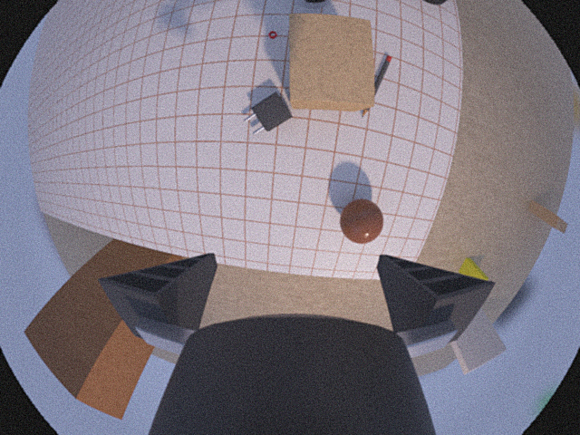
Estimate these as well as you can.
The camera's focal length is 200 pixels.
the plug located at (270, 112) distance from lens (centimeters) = 19.4
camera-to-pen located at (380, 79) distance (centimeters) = 17.8
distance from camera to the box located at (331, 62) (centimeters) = 12.7
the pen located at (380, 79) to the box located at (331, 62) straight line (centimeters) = 9.6
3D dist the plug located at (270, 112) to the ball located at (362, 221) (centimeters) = 15.7
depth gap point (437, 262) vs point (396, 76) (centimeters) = 122.5
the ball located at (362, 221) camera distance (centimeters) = 20.9
